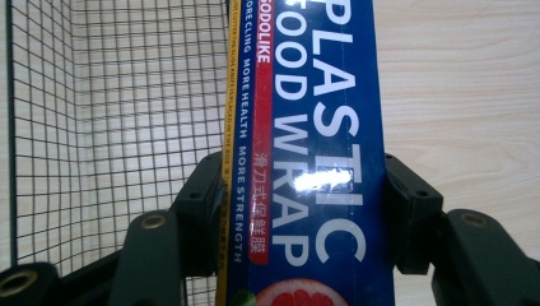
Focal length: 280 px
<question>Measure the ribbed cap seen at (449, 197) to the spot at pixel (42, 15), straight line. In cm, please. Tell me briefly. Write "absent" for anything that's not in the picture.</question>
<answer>absent</answer>
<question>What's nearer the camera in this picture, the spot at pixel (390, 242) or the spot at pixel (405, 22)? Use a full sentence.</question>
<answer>When the spot at pixel (390, 242) and the spot at pixel (405, 22) are compared by distance to the camera, the closer is the spot at pixel (390, 242).</answer>
